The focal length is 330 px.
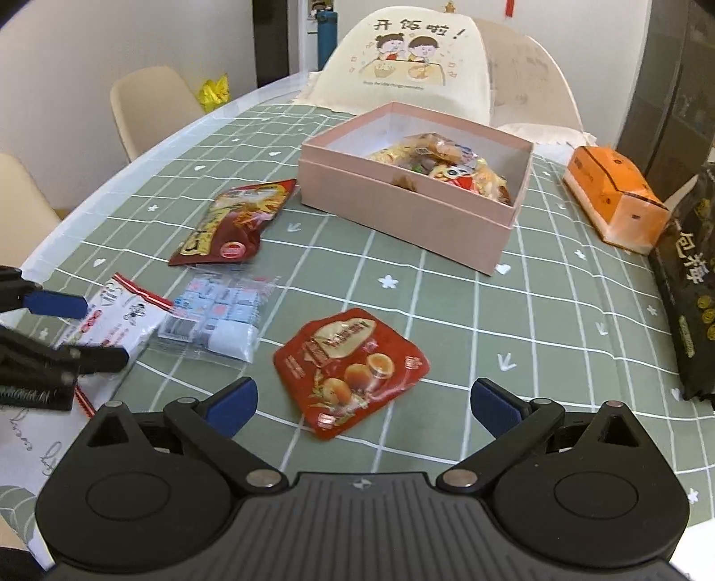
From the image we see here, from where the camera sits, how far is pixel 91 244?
0.287 meters

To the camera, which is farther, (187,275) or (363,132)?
(363,132)

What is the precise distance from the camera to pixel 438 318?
235 mm

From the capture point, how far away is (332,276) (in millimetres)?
259

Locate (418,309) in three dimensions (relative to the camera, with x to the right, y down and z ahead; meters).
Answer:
(0.041, 0.004, 0.241)

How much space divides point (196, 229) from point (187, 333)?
0.449ft

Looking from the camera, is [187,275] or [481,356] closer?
[481,356]

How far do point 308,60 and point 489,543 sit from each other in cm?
387.6

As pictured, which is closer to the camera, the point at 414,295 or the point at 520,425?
the point at 520,425

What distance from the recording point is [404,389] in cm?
19.0

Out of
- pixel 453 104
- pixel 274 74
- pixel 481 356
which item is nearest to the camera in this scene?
pixel 481 356

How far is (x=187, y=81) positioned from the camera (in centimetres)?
176.7

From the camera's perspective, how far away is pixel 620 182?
0.931ft

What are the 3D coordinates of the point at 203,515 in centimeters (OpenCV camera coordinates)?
(-2.6, 3.5, 4.3)

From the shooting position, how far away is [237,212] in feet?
0.934

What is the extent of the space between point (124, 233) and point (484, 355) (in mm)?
376

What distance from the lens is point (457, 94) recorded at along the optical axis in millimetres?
451

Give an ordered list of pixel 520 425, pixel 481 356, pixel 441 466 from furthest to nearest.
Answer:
pixel 481 356, pixel 441 466, pixel 520 425

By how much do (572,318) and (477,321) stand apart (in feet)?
0.296

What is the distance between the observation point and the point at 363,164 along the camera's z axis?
0.260 meters

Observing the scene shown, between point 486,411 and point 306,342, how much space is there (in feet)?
0.413

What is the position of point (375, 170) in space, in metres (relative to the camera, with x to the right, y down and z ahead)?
(0.012, -0.109, 0.258)

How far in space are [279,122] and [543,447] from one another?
593mm
